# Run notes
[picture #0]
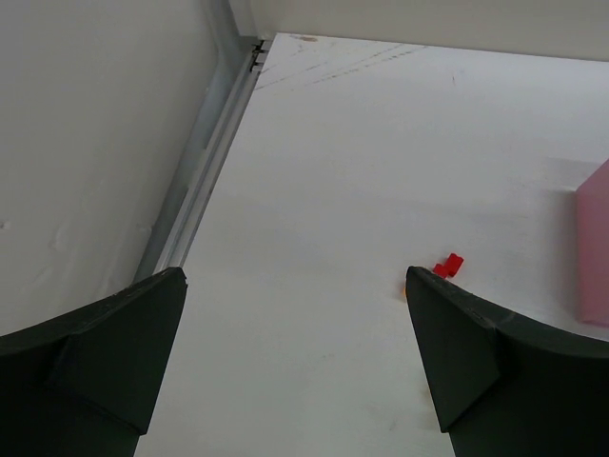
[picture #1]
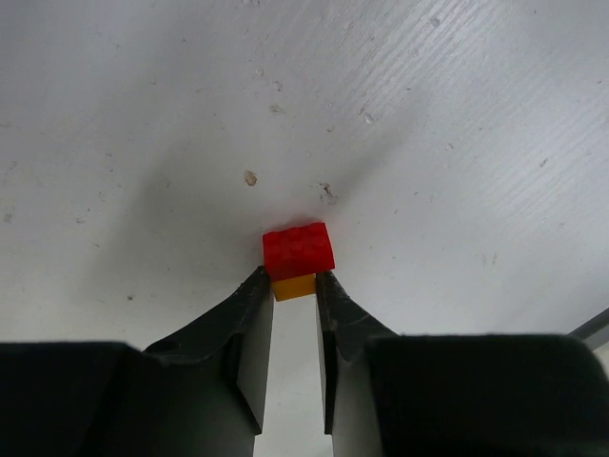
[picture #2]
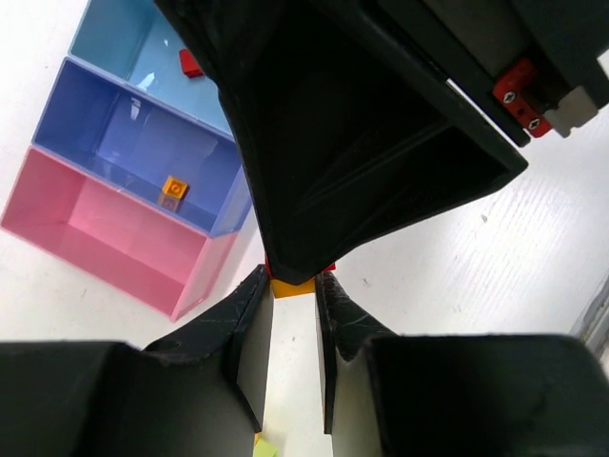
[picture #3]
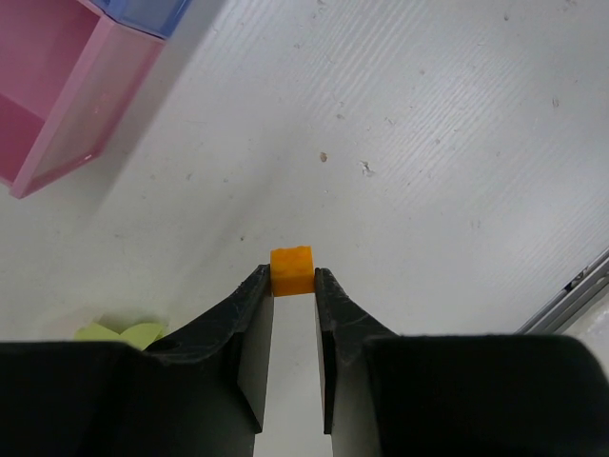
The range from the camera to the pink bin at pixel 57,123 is 13 cm.
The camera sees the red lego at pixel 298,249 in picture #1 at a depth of 13 cm.
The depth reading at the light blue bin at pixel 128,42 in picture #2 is 33 cm.
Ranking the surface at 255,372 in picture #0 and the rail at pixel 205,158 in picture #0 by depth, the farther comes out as the rail at pixel 205,158 in picture #0.
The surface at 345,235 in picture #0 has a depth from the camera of 46 cm.
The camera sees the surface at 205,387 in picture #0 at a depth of 41 cm.
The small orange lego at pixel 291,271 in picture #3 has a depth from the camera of 14 cm.
